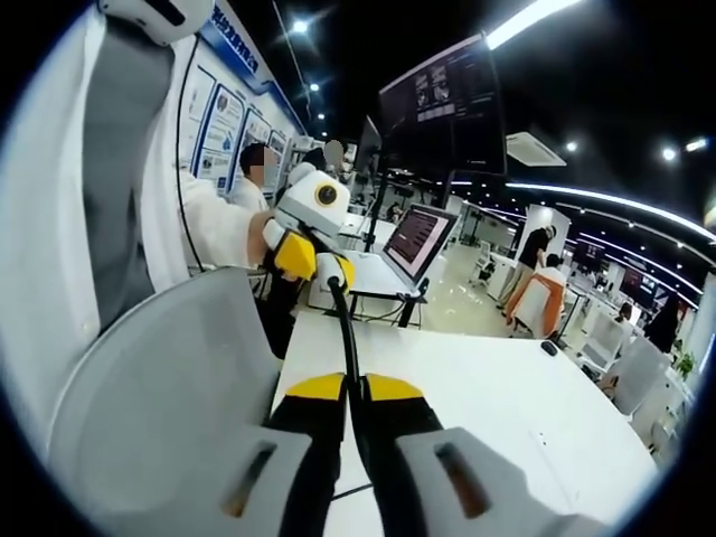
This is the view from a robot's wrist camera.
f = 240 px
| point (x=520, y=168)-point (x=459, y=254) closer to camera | Point (x=520, y=168). |
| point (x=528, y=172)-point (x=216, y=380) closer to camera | Point (x=216, y=380). |
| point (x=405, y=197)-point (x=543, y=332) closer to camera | Point (x=543, y=332). |
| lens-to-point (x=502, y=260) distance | 347 cm. |
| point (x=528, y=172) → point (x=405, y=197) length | 269 cm. |
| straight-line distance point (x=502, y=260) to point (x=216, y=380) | 419 cm. |
